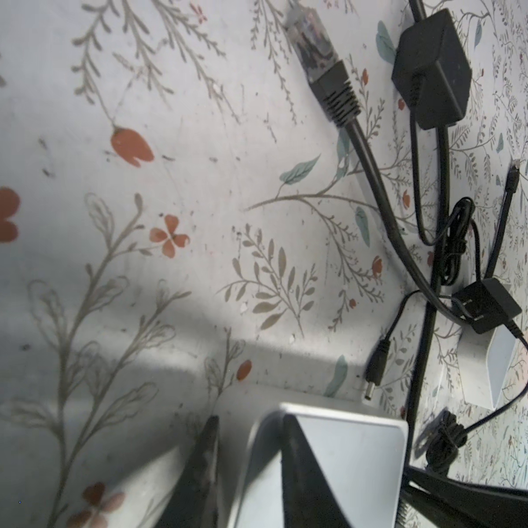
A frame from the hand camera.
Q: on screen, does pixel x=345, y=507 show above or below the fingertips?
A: In the photo, pixel x=345, y=507 is below the fingertips.
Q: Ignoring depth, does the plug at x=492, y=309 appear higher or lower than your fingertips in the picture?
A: In the picture, the plug at x=492, y=309 appears higher than the fingertips.
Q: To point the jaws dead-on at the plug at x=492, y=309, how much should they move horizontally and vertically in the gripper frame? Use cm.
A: To center the plug at x=492, y=309 on the tool axis, the gripper moves 19.2cm to the right and 4.6cm down.
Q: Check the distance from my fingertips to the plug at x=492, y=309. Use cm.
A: approx 23.6cm
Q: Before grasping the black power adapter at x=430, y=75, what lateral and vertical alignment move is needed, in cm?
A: 10.3cm to the right and 10.1cm up in the gripper frame.
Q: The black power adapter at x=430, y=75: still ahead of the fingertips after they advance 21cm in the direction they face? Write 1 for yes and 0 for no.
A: 0
